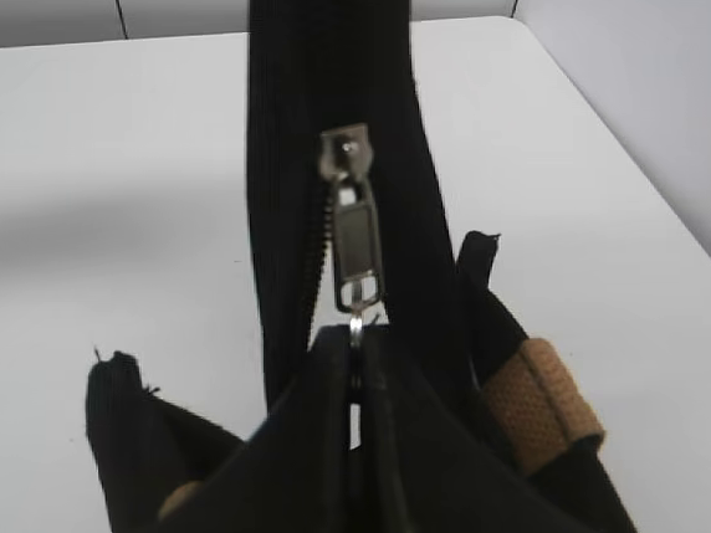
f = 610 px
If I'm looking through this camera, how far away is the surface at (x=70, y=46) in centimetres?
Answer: 55 centimetres
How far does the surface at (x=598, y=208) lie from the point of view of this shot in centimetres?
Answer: 45 centimetres
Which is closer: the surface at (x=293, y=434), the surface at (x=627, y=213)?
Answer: the surface at (x=293, y=434)
